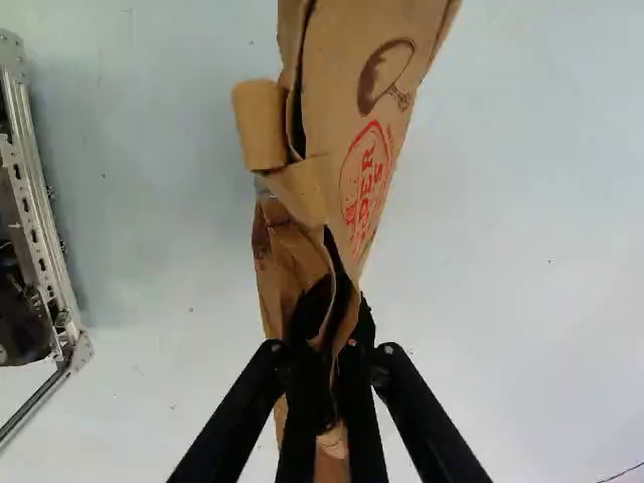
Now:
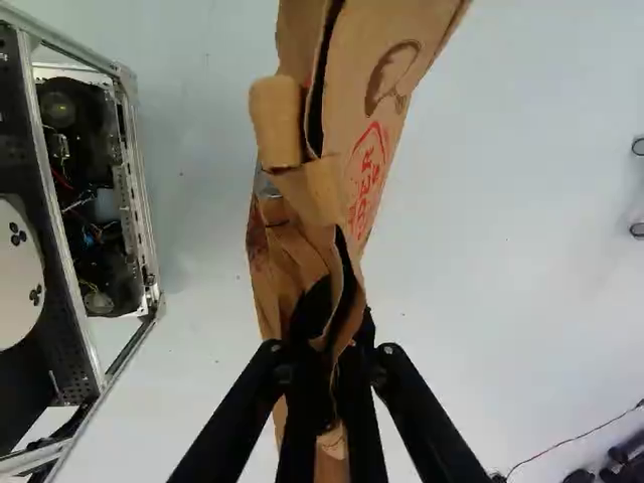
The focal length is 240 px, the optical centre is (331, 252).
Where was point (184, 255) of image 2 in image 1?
[117, 280]
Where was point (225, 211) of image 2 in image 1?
[167, 224]
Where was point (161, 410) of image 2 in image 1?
[113, 457]
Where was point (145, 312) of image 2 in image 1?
[60, 358]
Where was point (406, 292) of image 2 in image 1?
[413, 324]
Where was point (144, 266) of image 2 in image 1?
[52, 300]
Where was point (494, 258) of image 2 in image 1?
[529, 281]
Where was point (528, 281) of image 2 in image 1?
[570, 308]
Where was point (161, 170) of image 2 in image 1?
[76, 171]
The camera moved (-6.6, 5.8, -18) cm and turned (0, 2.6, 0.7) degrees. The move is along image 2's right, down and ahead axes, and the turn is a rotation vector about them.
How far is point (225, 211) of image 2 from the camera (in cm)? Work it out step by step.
Match in image 1: (167, 224)
Lens distortion: small
With the camera's turn undone = (167, 224) rotated by (0, -2.6, -0.7) degrees = (150, 225)
Parallax in x = 150 − 225 = -75 px
Pixels from centre = 150 − 331 = -181 px
Depth = (focal length × move right − pixels from centre × move ahead) / parallax = (240 × (-6.6) − (-181) × (-18)) / (-75) = (-1584 − 3258) / (-75) = -4842 / (-75) = 64.6 cm
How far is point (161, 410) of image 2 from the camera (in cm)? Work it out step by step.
Match in image 1: (113, 457)
Lens distortion: too large to triangulate
Depth ≈ 80.2 cm
